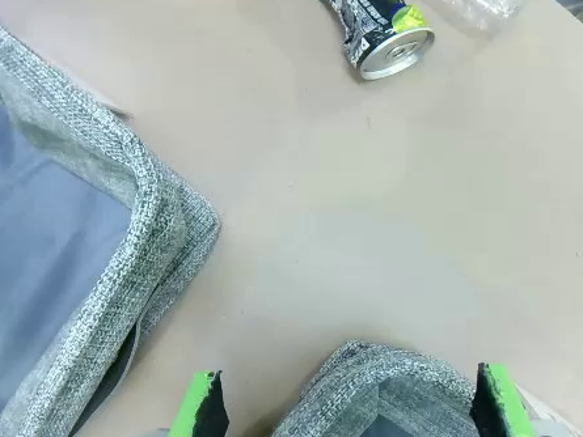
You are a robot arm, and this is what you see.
<question>How far from the camera would you say the spot at pixel (578, 87) is (cm)? Answer in a sentence.</question>
<answer>Its depth is about 30.4 cm.</answer>
<question>Estimate depth: the spot at pixel (229, 257). [cm] Tell me briefly.</question>
<answer>About 26.6 cm from the camera.</answer>
<question>In this image, which is closer: the spot at pixel (391, 263) or the spot at pixel (97, 353)? Answer in a sentence.</question>
<answer>The spot at pixel (97, 353) sits closer.</answer>
<question>How far away from the viewer does the spot at pixel (345, 135) sit (cm)? Tell me briefly.</question>
<answer>Depth: 28.4 cm.</answer>
<question>How far away does the spot at pixel (244, 340) sit from the point where this was shot (cm)? Tell me briefly.</question>
<answer>About 25.7 cm.</answer>
